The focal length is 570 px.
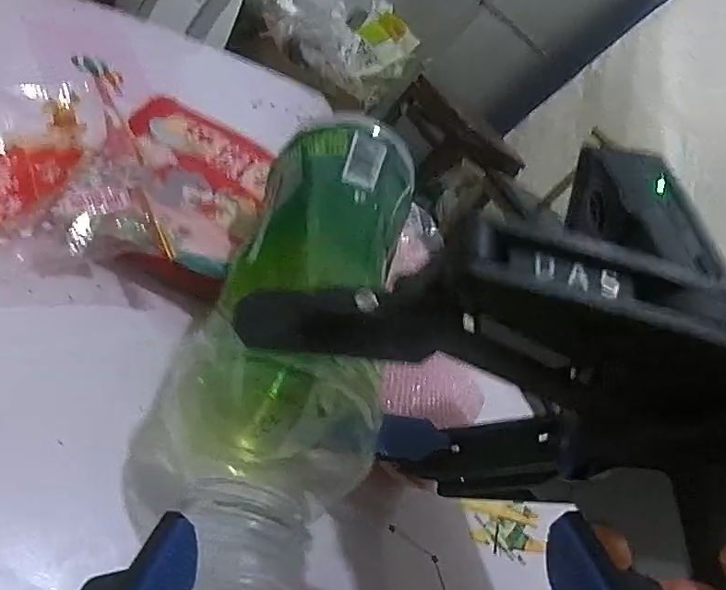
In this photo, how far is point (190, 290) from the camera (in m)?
0.24

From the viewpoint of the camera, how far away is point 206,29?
810mm

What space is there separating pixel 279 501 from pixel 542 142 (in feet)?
6.26

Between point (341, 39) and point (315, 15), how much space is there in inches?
7.93

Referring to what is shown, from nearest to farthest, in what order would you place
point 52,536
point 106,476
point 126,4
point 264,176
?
1. point 52,536
2. point 106,476
3. point 264,176
4. point 126,4

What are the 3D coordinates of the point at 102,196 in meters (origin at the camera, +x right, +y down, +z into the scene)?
(-0.112, -0.045, 0.226)

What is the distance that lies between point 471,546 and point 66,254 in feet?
0.72

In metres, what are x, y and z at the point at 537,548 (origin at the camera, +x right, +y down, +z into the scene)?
(0.095, 0.134, 0.272)

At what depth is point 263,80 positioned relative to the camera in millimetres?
531

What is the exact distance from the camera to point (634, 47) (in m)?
1.68

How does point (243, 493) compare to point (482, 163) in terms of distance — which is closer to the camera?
point (243, 493)

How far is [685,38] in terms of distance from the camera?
5.102 feet

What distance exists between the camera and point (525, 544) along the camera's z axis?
0.27 metres

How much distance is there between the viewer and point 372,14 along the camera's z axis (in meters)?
1.90

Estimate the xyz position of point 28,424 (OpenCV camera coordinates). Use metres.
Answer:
(-0.104, 0.037, 0.150)

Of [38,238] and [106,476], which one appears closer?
[106,476]

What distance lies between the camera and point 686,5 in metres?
1.57

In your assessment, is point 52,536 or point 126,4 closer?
point 52,536

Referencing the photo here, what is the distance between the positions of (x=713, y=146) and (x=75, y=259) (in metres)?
1.75

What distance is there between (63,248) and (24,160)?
4.9 centimetres

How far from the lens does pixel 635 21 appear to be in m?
1.71

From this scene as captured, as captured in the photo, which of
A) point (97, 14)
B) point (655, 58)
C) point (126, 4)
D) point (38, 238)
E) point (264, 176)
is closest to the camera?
point (38, 238)

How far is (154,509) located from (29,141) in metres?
0.18
